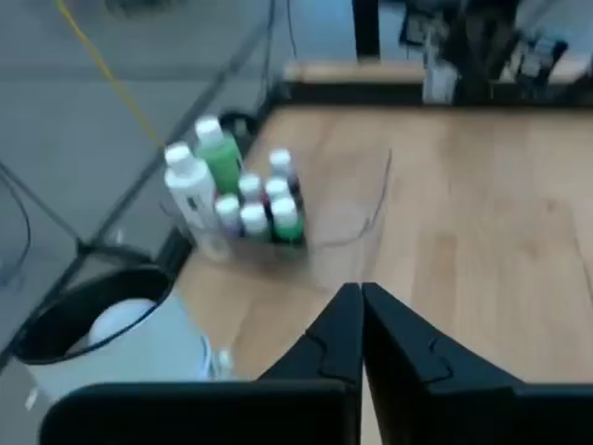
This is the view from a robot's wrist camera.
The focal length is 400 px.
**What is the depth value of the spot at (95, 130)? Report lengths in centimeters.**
263

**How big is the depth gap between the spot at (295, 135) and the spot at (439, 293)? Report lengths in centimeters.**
27

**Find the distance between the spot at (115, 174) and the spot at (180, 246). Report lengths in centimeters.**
191

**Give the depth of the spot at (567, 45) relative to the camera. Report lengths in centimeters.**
43

